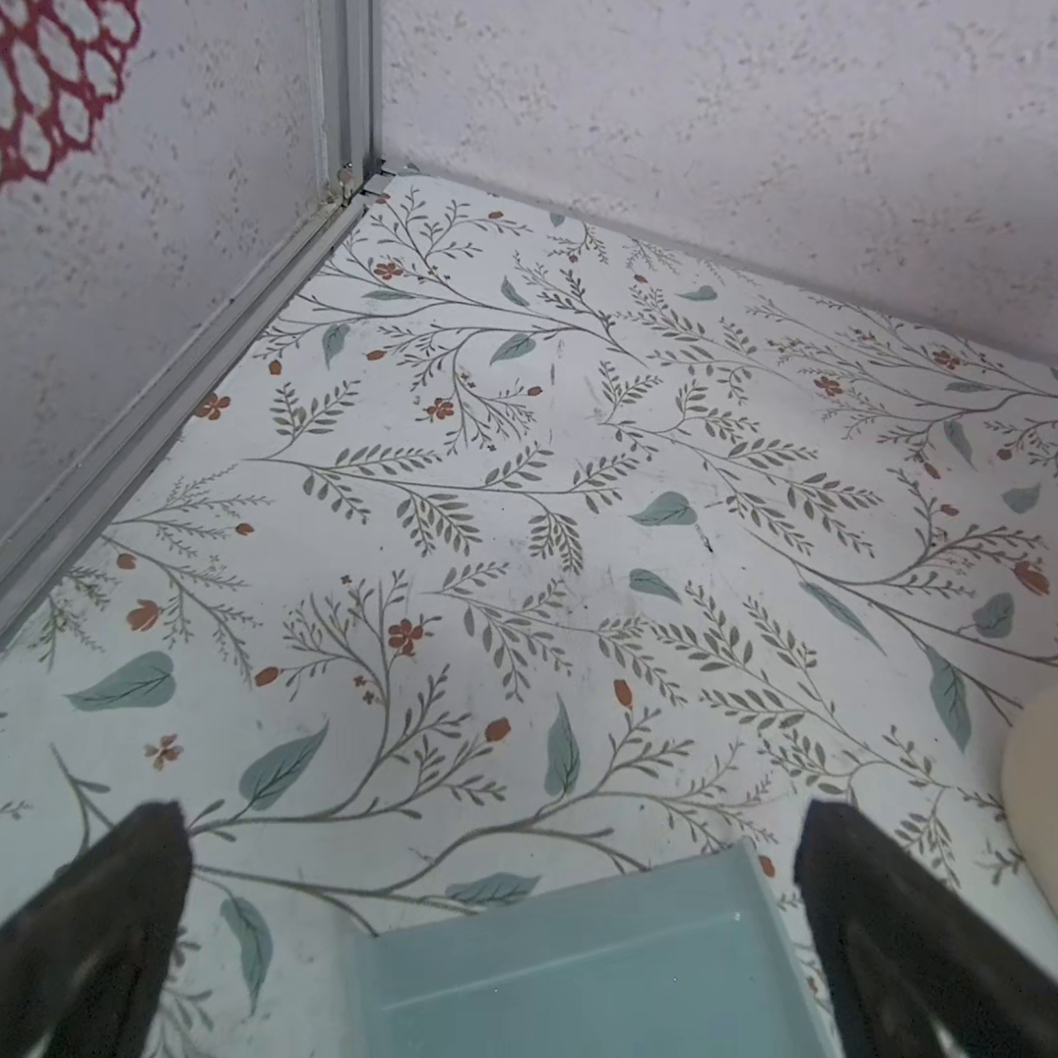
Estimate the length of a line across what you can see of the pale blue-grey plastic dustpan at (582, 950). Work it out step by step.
Actual size ≈ 13.4 cm
Edge pixels: (354, 950), (790, 950)
Apparent size = 790 - 354 = 436 px
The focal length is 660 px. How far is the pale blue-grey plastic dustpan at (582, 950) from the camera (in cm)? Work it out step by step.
Depth = focal length * actual size / apparent size = 660 * 13.4 / 436 = 20.3 cm
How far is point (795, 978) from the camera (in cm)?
20.2
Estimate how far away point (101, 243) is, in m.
0.315
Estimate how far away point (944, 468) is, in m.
0.346
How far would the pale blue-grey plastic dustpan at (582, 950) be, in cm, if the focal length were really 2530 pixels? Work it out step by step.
Depth = focal length * actual size / apparent size = 2530 * 13.4 / 436 = 77.8 cm
